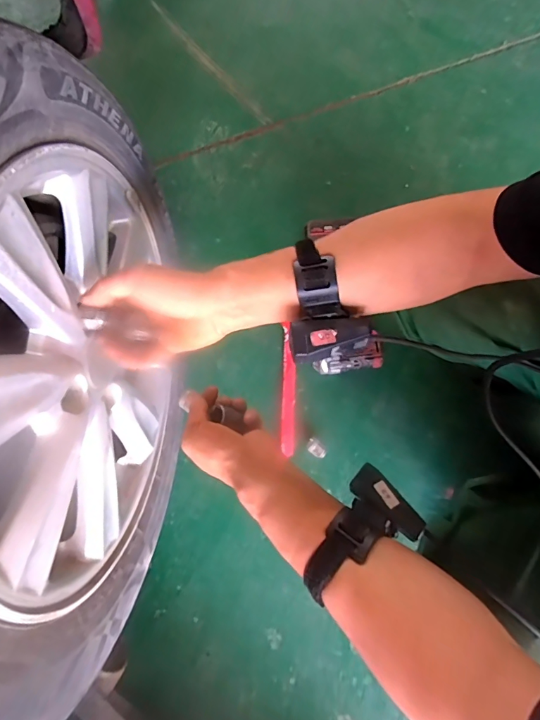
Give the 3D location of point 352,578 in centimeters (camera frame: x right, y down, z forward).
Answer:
(6.3, 15.8, 33.9)

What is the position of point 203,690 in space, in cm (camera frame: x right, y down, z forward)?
(-9.3, 45.8, 67.6)

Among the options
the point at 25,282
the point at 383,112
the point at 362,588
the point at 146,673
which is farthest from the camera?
the point at 383,112

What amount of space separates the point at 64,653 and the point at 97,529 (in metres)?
0.096

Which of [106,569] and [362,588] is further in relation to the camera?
[106,569]

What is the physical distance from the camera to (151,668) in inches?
26.96

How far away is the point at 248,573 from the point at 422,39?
111.7cm

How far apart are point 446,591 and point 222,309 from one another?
277 mm

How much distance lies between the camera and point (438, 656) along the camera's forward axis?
0.995 ft

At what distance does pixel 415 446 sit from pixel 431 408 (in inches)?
2.71

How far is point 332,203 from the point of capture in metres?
0.809

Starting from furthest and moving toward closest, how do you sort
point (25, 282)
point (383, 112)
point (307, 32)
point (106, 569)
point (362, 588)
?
point (307, 32) > point (383, 112) > point (106, 569) > point (362, 588) > point (25, 282)

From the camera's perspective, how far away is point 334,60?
0.821 meters

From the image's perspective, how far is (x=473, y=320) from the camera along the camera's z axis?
416 mm

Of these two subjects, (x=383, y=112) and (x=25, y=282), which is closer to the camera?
(x=25, y=282)

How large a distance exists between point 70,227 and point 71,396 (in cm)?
16.1

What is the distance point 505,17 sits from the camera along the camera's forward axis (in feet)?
2.813

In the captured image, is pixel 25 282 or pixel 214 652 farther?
pixel 214 652

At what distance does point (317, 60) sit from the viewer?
2.743 ft

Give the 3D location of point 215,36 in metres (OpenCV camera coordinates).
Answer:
(-0.134, -0.804, 0.897)

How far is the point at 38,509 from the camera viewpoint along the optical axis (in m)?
0.347

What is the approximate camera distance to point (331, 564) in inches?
13.72

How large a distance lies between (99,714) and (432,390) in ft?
2.069
